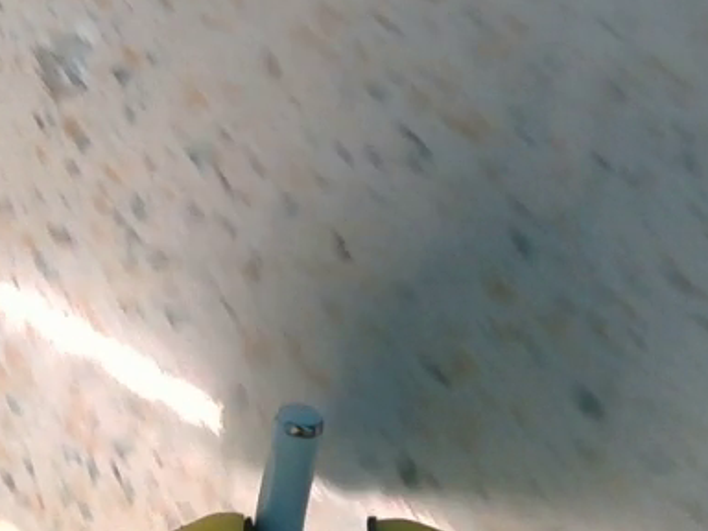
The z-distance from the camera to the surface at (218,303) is 10 cm.
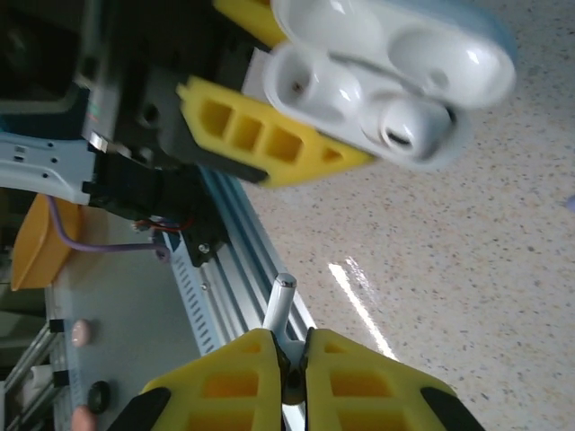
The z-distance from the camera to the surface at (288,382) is 8 cm.
